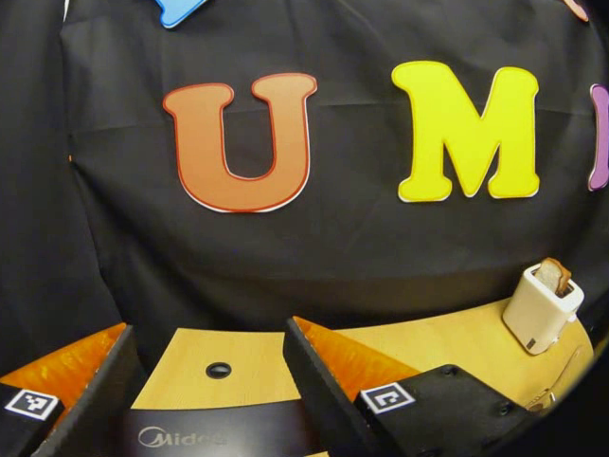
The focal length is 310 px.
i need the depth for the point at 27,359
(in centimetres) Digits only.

47.8

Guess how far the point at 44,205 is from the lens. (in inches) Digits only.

20.5

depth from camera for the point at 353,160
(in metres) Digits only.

0.543

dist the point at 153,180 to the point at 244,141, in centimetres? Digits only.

22.9

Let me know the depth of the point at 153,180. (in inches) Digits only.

23.1

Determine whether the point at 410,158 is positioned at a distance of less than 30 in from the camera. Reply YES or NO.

YES

